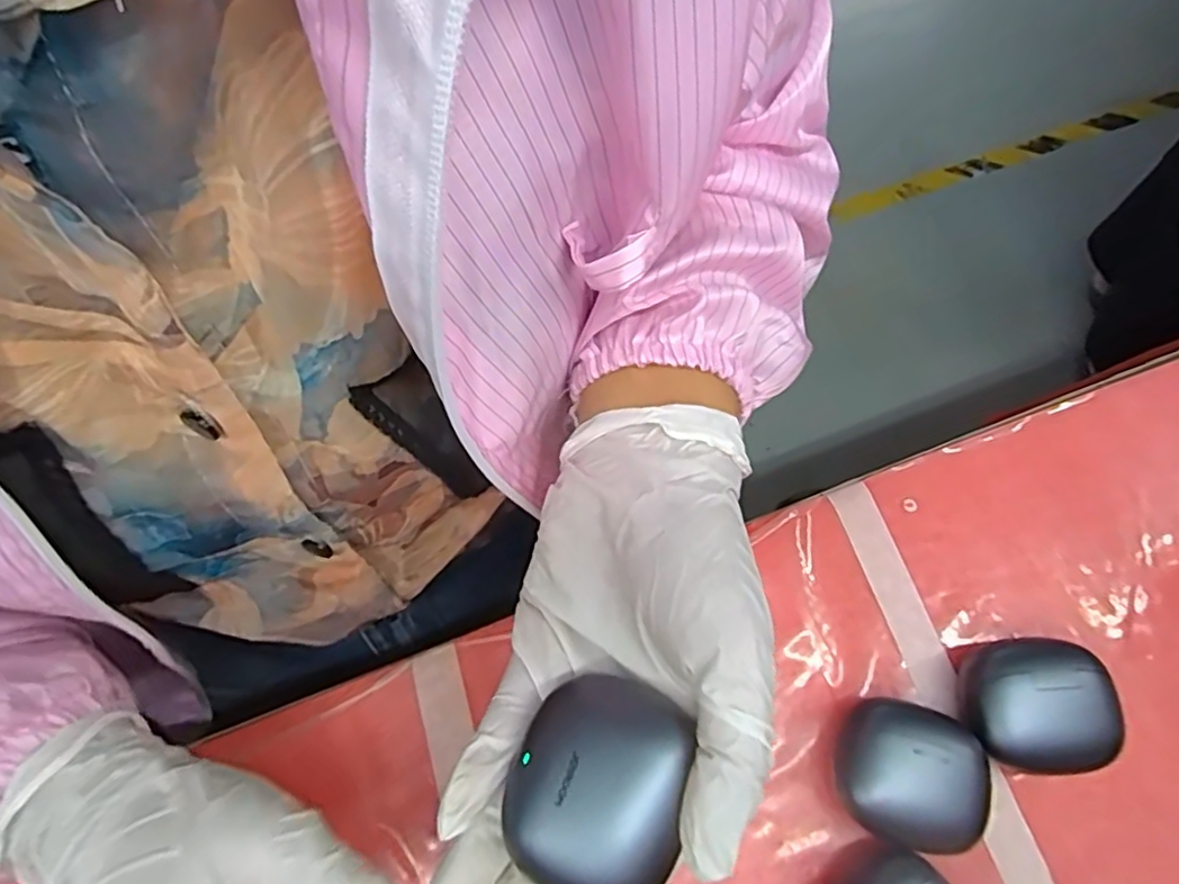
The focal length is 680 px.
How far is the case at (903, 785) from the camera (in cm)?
26.5
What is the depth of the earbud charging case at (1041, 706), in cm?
27.5
